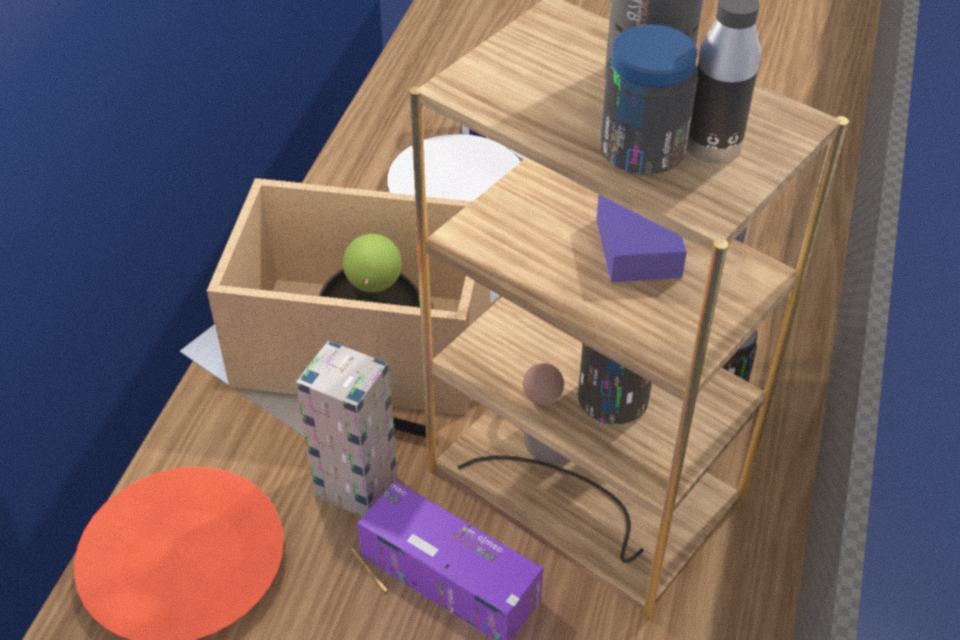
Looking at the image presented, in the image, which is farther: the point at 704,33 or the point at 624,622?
the point at 704,33

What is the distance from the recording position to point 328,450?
133.3 cm

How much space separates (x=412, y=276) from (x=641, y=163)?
692mm

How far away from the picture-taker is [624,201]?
960 mm

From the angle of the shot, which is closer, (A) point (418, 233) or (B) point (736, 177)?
(B) point (736, 177)

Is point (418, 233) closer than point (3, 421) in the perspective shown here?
Yes

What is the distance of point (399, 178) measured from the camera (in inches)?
70.02

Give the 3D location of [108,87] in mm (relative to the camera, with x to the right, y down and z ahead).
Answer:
(-550, -345, 1820)

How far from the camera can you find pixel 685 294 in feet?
3.708

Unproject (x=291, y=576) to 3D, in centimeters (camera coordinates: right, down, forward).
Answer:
(-20.7, 28.1, 134.6)

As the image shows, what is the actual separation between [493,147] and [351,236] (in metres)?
0.342

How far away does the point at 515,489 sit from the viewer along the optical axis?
1.412 meters

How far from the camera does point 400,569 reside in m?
1.323

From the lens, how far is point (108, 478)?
2.086 m

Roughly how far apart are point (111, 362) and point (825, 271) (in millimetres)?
1133

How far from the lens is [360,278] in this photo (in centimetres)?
149.2

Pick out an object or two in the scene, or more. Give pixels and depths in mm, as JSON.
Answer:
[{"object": "box", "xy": [348, 427], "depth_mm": 1282}, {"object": "jar", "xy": [648, 99], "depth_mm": 912}]

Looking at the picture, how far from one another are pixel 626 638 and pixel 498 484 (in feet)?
0.761
